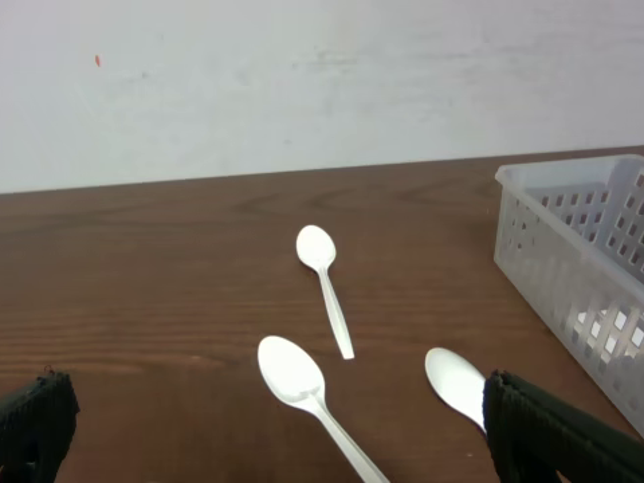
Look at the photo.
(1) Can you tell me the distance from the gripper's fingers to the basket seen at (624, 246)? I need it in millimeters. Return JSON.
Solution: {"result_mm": 419}
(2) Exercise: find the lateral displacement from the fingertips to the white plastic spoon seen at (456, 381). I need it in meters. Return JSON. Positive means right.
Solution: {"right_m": 0.122}
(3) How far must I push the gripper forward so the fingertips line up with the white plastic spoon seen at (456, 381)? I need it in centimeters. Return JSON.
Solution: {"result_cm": 14.7}
